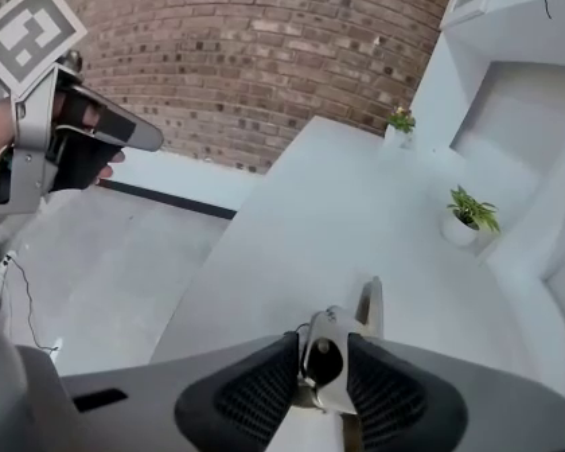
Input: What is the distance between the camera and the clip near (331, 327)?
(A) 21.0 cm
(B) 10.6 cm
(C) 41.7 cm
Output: B
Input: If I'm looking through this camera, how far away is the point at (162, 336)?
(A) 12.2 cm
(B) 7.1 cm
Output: A
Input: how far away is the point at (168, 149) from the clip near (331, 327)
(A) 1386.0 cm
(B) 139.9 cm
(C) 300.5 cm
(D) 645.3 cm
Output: B
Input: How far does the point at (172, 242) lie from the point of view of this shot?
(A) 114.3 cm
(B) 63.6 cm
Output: A
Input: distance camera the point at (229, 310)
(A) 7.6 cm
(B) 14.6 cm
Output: B
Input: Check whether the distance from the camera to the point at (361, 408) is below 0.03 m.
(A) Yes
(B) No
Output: B
